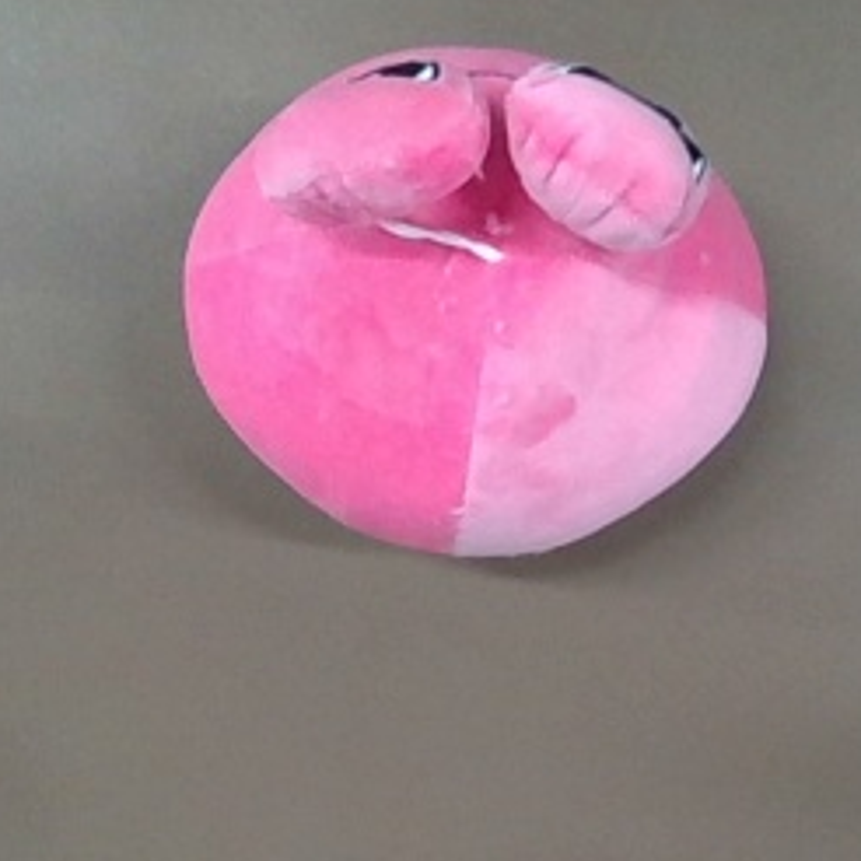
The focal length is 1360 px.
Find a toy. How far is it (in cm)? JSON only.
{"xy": [481, 292], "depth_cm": 37.7}
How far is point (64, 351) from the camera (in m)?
0.52
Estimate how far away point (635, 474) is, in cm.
42.3
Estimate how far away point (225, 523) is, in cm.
53.1
